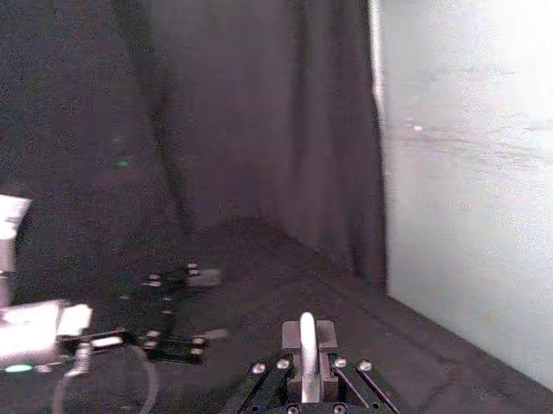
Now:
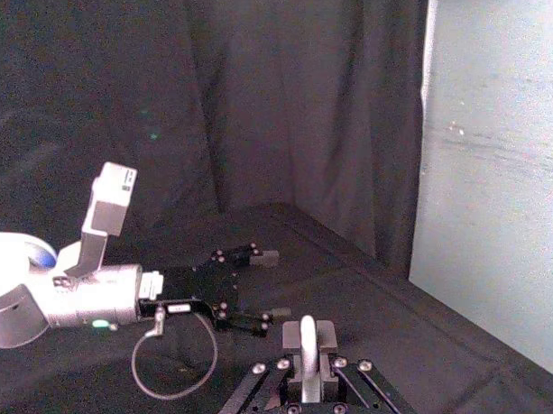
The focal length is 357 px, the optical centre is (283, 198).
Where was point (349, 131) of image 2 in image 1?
[308, 138]
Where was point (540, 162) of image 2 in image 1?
[496, 150]
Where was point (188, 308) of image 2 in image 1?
[117, 340]
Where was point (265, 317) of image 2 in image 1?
[199, 341]
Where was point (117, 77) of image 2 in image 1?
[59, 105]
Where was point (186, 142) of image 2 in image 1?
[140, 165]
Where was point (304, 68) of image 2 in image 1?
[254, 79]
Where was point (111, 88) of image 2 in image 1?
[53, 117]
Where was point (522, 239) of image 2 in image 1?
[490, 230]
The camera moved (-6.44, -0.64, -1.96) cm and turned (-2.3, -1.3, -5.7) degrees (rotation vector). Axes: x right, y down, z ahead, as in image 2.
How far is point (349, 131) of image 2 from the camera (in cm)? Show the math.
Match in image 1: (308, 138)
Lens distortion: small
Corrected for the turn = (308, 138) rotated by (2.3, 1.3, 5.7) degrees = (323, 126)
Parallax in x = 323 - 349 = -26 px
Pixels from centre = 323 - 283 = 40 px
Depth = (focal length * move right - pixels from centre * move ahead) / parallax = (357 * (-6.44) - 40 * (-1.96)) / (-26) = (-2299.08 - (-78.4)) / (-26) = -2220.68 / (-26) = 85.4 cm
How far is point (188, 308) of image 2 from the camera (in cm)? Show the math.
Match in image 1: (117, 340)
Lens distortion: small
Corrected for the turn = (117, 340) rotated by (2.3, 1.3, 5.7) degrees = (117, 306)
Parallax in x = 117 - 188 = -71 px
Pixels from centre = 117 - 283 = -166 px
Depth = (focal length * move right - pixels from centre * move ahead) / parallax = (357 * (-6.44) - (-166) * (-1.96)) / (-71) = (-2299.08 - 325.36) / (-71) = -2624.44 / (-71) = 37.0 cm
